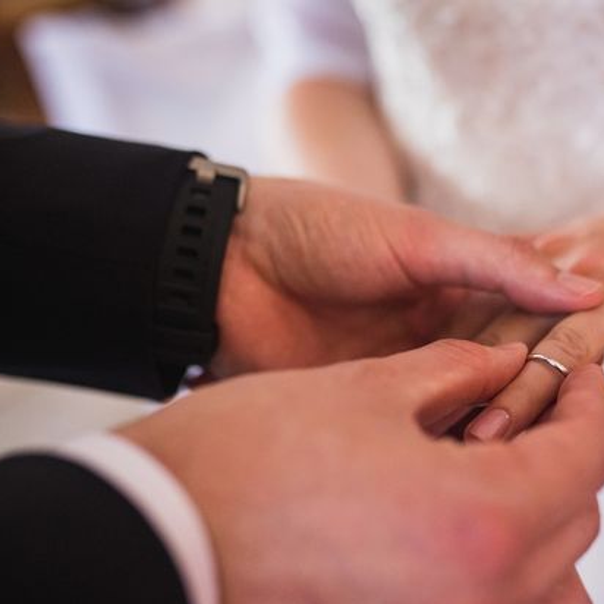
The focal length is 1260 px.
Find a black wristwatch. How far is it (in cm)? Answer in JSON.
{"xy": [195, 267], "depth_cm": 47.1}
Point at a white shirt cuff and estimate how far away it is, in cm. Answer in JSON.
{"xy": [161, 521], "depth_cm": 34.8}
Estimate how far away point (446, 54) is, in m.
0.527
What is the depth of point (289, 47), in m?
0.637
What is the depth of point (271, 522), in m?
0.355
